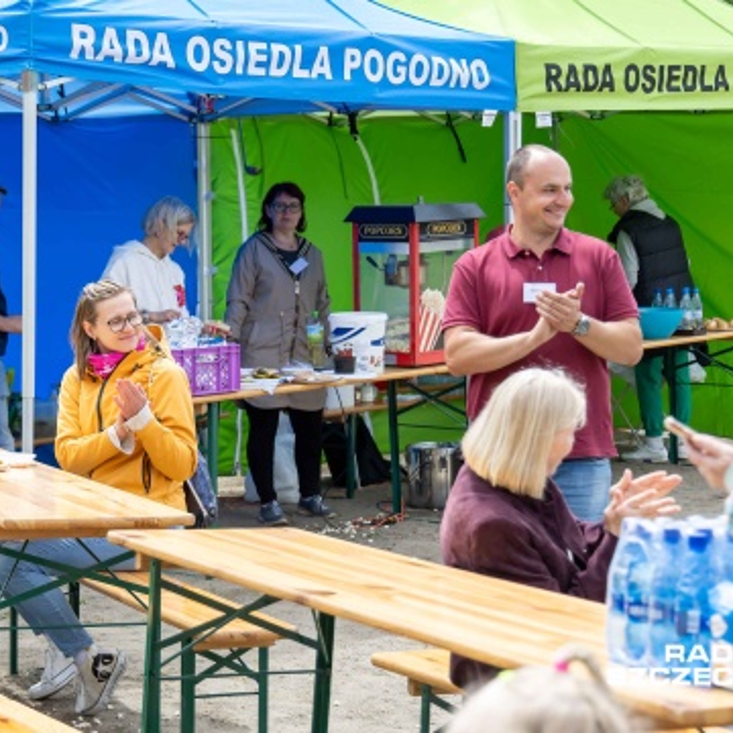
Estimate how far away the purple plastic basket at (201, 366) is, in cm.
883.6
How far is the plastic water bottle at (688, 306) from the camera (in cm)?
1124.2
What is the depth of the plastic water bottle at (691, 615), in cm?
314.5
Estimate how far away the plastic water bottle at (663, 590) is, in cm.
315.6
